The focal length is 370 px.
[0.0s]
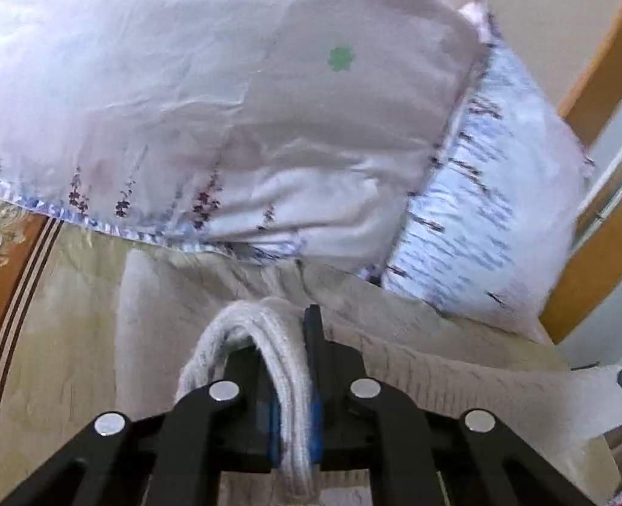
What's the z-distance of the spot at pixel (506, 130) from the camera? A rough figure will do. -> Maybe 42 cm.
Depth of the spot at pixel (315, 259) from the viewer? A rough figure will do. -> Roughly 36 cm.
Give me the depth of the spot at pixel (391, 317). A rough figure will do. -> 41 cm, roughly.
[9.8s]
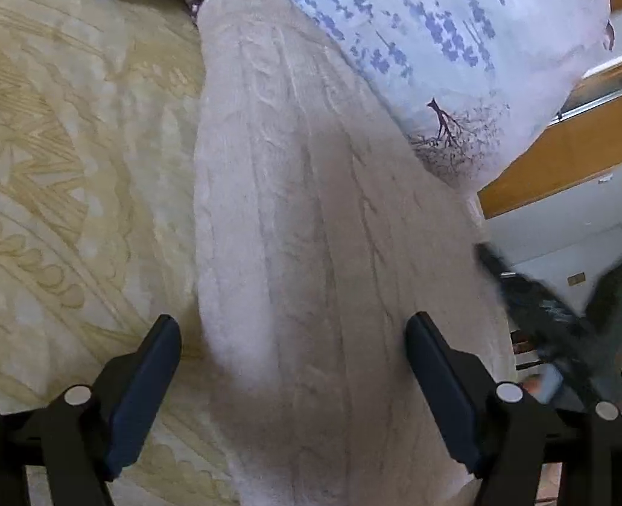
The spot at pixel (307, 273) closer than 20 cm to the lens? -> Yes
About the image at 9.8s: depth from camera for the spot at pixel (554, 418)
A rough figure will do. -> Roughly 7 cm from the viewpoint.
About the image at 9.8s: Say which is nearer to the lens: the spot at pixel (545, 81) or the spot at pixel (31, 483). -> the spot at pixel (31, 483)
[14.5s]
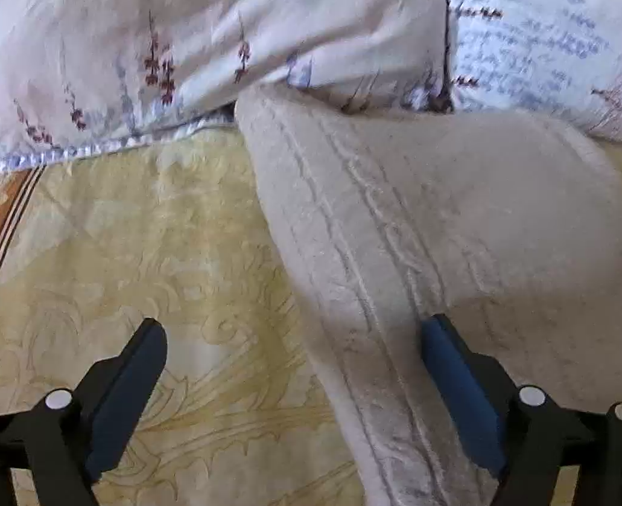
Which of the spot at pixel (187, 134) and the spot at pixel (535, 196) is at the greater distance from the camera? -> The spot at pixel (187, 134) sits farther back.
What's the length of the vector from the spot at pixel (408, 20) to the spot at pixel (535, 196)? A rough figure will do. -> Just about 17 cm.
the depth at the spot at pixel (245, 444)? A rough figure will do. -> The depth is 13 cm.
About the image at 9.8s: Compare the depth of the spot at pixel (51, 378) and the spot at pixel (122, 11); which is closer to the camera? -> The spot at pixel (51, 378) is nearer.
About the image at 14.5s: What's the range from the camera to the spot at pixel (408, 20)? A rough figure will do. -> 23 cm, roughly.
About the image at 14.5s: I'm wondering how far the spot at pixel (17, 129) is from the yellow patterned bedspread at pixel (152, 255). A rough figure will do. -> I'd say 15 cm.
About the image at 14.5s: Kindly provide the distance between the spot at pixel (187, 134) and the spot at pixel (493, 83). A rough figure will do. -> About 25 cm, straight-line.
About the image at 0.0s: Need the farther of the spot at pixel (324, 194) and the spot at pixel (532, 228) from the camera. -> Looks like the spot at pixel (532, 228).
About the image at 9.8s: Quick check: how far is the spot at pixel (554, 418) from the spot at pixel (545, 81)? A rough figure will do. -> Estimated: 31 cm.
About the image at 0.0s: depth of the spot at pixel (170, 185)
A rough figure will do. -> 26 cm, roughly.
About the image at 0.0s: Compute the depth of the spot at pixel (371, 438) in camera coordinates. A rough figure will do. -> Around 7 cm.
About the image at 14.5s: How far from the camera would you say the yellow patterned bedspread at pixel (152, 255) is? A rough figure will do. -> 19 cm or so.
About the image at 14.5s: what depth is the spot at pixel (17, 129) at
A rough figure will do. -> Approximately 19 cm.
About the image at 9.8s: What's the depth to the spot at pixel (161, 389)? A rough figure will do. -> Depth: 10 cm.
